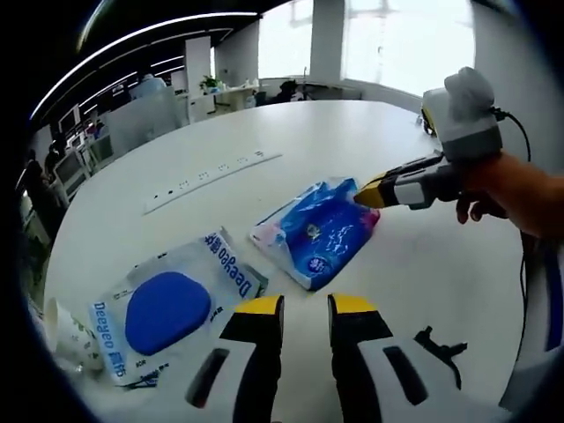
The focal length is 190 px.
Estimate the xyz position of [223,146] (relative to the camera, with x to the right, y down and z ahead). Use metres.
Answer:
(-0.192, -0.178, 0.420)

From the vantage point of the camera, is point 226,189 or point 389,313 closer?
point 389,313

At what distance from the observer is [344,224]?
20.9cm

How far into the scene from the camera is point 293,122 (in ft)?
1.886

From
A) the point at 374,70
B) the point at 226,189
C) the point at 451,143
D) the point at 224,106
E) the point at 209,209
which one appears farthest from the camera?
the point at 224,106

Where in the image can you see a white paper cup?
[66, 327]

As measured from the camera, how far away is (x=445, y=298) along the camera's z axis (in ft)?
0.486

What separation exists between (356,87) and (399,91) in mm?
628

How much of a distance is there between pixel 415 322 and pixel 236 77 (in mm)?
5765

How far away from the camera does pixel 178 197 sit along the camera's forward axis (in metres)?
0.268

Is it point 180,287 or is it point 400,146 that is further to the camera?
point 400,146

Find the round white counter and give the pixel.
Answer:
[352,141]

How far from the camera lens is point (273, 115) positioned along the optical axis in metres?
0.652

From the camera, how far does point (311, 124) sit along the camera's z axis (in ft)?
1.822

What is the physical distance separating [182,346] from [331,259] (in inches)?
6.55

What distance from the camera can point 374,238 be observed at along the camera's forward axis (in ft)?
0.705

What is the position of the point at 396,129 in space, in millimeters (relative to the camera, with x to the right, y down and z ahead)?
(390, -356, 623)

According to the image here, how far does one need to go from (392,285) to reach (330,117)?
2.171 ft

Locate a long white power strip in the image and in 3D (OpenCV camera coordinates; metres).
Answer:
(211,172), at (-0.169, -0.087, 0.325)

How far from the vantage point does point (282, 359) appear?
0.387 ft
